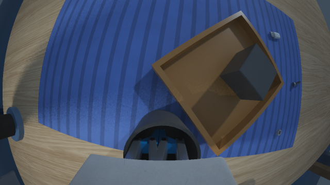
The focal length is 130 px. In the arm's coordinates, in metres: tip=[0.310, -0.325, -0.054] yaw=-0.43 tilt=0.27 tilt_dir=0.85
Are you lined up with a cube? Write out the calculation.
Cube: at (249, 74)
Going straight down, the gripper lands at: (159, 125)
Gap right in the image ≈ 0.108 m
Gap up in the image ≈ 0.067 m
Image right, in the arm's axes = (cos(yaw), sin(yaw)) = (cos(-0.43), sin(-0.43)) = (0.909, -0.417)
Image up, in the arm's axes = (-sin(yaw), cos(yaw)) = (0.417, 0.909)
Move = gap right × image right + gap up × image up = 0.108 × (0.909, -0.417) + 0.067 × (0.417, 0.909) = (0.126, 0.016) m
Goal = tip + move = (0.310, -0.325) + (0.126, 0.016) = (0.436, -0.309) m
Distance to move = √(0.126² + 0.016²) = 0.127 m
Lined up (within 0.02 m)? 0.127 ≥ 0.02, so no
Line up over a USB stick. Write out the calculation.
USB stick: at (275, 35)
Going straight down, the gripper lands at: (159, 125)
Gap right in the image ≈ 0.253 m
Gap up in the image ≈ 0.169 m
Image right, in the arm's axes = (cos(yaw), sin(yaw)) = (cos(-0.43), sin(-0.43)) = (0.909, -0.417)
Image up, in the arm's axes = (-sin(yaw), cos(yaw)) = (0.417, 0.909)
Move = gap right × image right + gap up × image up = 0.253 × (0.909, -0.417) + 0.169 × (0.417, 0.909) = (0.300, 0.048) m
Goal = tip + move = (0.310, -0.325) + (0.300, 0.048) = (0.610, -0.277) m
Distance to move = √(0.300² + 0.048²) = 0.304 m
Lined up before moving (within 0.02 m)? 0.304 ≥ 0.02, so no
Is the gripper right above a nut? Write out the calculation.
Nut: at (278, 132)
Going straight down, the gripper lands at: (159, 125)
Gap right in the image ≈ 0.250 m
Gap up in the image ≈ -0.043 m
Image right, in the arm's axes = (cos(yaw), sin(yaw)) = (cos(-0.43), sin(-0.43)) = (0.909, -0.417)
Image up, in the arm's axes = (-sin(yaw), cos(yaw)) = (0.417, 0.909)
Move = gap right × image right + gap up × image up = 0.250 × (0.909, -0.417) + (-0.043) × (0.417, 0.909) = (0.209, -0.143) m
Goal = tip + move = (0.310, -0.325) + (0.209, -0.143) = (0.519, -0.468) m
Distance to move = √(0.209² + (-0.143)²) = 0.253 m
Lined up (within 0.02 m)? 0.253 ≥ 0.02, so no
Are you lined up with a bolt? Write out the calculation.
Bolt: at (294, 84)
Going straight down, the gripper lands at: (159, 125)
Gap right in the image ≈ 0.309 m
Gap up in the image ≈ 0.060 m
Image right, in the arm's axes = (cos(yaw), sin(yaw)) = (cos(-0.43), sin(-0.43)) = (0.909, -0.417)
Image up, in the arm's axes = (-sin(yaw), cos(yaw)) = (0.417, 0.909)
Move = gap right × image right + gap up × image up = 0.309 × (0.909, -0.417) + 0.060 × (0.417, 0.909) = (0.306, -0.074) m
Goal = tip + move = (0.310, -0.325) + (0.306, -0.074) = (0.616, -0.399) m
Distance to move = √(0.306² + (-0.074)²) = 0.315 m
Lined up (within 0.02 m)? 0.315 ≥ 0.02, so no
